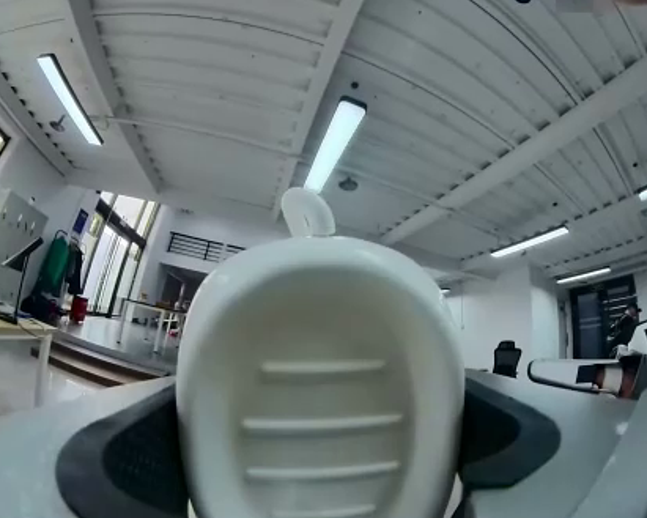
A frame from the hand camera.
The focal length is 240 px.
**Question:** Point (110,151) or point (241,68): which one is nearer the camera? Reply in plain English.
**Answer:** Of point (110,151) and point (241,68), the lower depth value goes to point (241,68).

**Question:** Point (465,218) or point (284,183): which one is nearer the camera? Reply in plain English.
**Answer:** Of point (465,218) and point (284,183), the lower depth value goes to point (284,183).

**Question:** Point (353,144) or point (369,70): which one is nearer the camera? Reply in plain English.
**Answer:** Of point (353,144) and point (369,70), the lower depth value goes to point (369,70).

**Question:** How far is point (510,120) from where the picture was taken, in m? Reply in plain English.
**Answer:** The depth of point (510,120) is 1.49 metres.

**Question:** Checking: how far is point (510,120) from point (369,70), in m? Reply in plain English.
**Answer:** From point (510,120) to point (369,70) it is 1.24 metres.

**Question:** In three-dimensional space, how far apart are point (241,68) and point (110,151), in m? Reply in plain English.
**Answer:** From point (241,68) to point (110,151) it is 2.39 metres.

